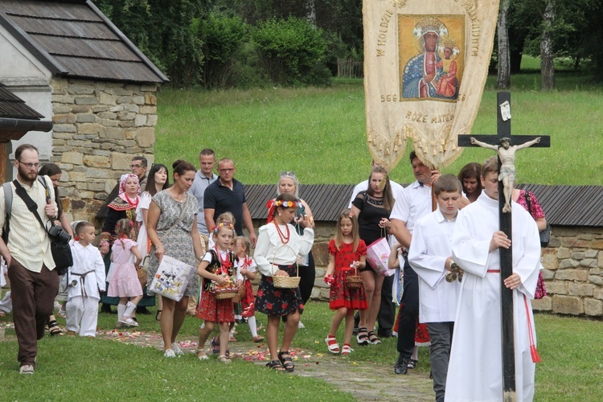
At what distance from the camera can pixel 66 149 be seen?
2105 cm

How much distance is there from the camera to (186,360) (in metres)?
13.0

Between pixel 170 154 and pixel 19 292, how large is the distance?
23050 millimetres

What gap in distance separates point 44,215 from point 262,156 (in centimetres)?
2241

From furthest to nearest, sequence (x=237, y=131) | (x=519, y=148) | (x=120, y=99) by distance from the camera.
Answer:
(x=237, y=131) > (x=120, y=99) > (x=519, y=148)

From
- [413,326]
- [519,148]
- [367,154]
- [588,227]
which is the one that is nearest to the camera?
[519,148]

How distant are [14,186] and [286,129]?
91.6ft

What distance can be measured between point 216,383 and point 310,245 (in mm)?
2183

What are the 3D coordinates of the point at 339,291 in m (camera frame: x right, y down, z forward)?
(0.36, 0.84, 14.52)

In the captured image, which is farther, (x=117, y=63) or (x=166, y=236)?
(x=117, y=63)

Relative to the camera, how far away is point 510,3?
2379 inches

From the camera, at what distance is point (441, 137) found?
13.4 meters

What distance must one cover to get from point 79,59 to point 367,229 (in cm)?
754

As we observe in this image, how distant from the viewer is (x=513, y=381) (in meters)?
9.27

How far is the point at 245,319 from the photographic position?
17.2 meters

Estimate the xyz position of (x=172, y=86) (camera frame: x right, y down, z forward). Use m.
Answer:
(-4.46, -3.96, 53.82)

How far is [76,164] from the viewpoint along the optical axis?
21225 mm

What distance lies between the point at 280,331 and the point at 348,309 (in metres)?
1.52

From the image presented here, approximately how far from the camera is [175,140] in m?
37.8

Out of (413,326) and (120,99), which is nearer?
(413,326)

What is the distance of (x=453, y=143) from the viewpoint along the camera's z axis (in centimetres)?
1328

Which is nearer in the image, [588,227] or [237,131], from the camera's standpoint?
[588,227]

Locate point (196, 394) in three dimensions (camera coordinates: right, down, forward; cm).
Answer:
(-73, 134, 1082)
